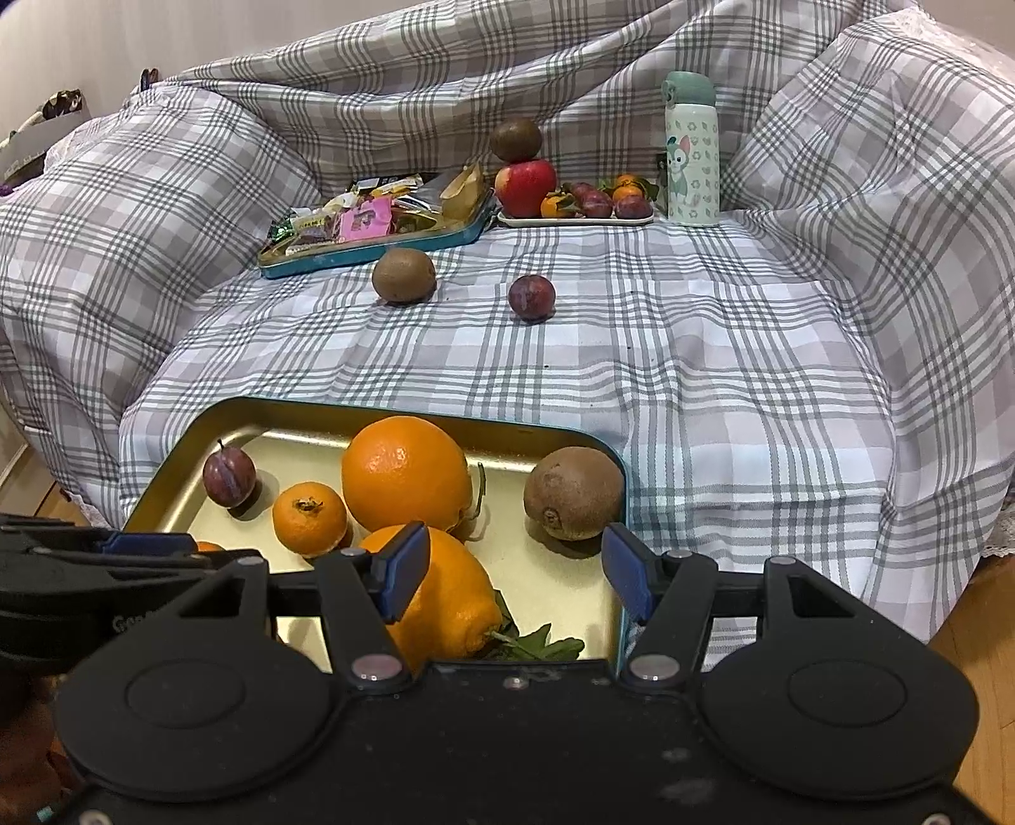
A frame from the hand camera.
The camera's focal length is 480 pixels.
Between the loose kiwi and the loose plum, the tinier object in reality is the loose plum.
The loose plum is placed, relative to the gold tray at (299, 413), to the right in this shot.
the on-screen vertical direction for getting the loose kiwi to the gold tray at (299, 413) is down
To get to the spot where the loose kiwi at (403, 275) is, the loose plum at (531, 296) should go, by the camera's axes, 11.4 cm to the left, 3.4 cm up and 4.7 cm forward.
